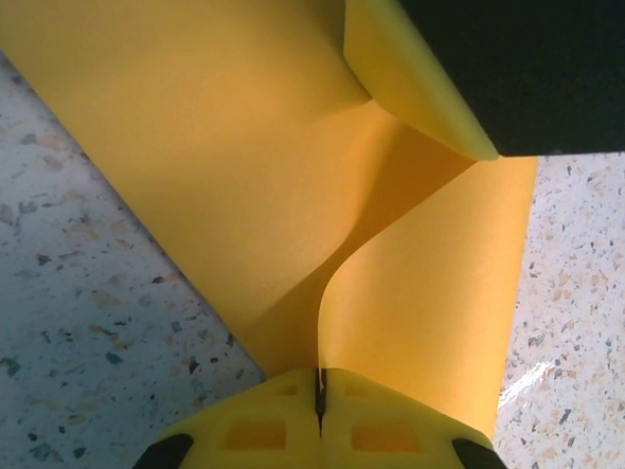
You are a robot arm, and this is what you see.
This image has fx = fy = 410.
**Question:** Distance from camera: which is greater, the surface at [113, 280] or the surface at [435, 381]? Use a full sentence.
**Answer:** From the camera's viewpoint, the farther of the surface at [113, 280] and the surface at [435, 381] is the surface at [435, 381].

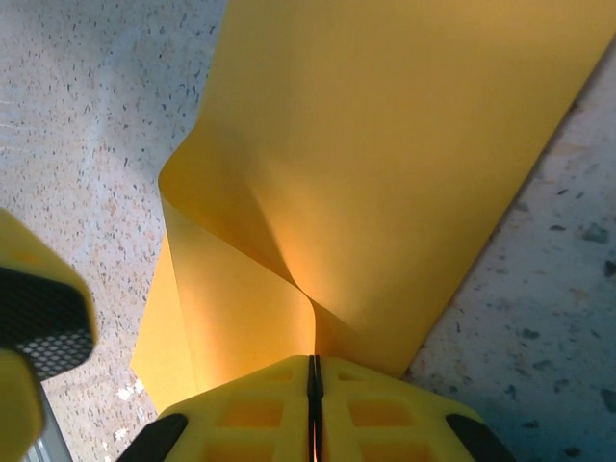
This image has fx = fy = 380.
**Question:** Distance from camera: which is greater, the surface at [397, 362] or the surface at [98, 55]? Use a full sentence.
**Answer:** From the camera's viewpoint, the farther of the surface at [397, 362] and the surface at [98, 55] is the surface at [98, 55].

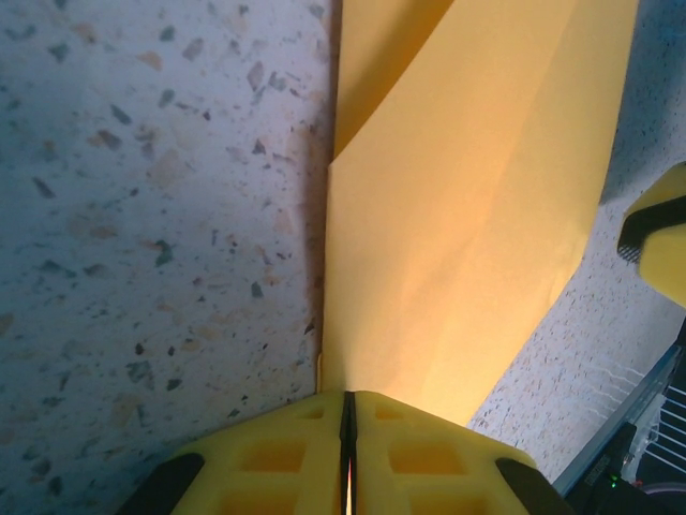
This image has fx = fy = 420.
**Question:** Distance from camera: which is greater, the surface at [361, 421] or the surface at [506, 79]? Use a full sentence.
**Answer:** From the camera's viewpoint, the farther of the surface at [361, 421] and the surface at [506, 79] is the surface at [506, 79].

